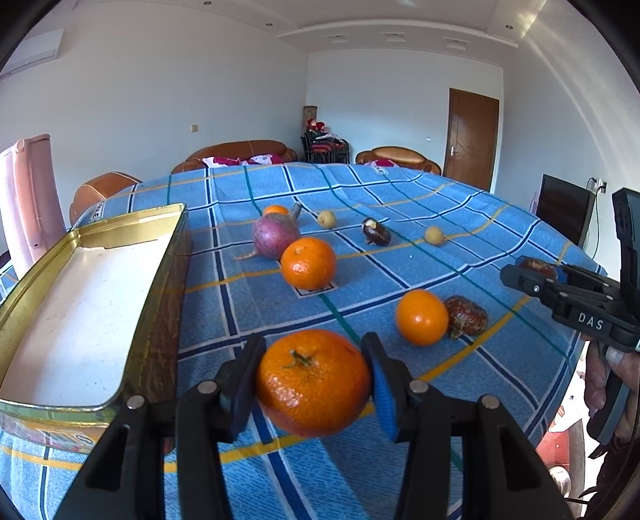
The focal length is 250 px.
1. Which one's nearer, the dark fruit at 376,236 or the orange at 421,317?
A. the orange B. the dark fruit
A.
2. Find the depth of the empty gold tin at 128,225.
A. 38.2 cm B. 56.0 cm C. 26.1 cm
C.
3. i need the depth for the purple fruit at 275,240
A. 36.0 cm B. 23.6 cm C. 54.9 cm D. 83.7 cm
B.
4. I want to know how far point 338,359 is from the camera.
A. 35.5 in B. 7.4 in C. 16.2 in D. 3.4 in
D.
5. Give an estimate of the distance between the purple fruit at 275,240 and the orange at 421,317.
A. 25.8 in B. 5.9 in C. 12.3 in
B.
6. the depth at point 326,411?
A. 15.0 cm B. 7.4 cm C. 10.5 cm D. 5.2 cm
B.
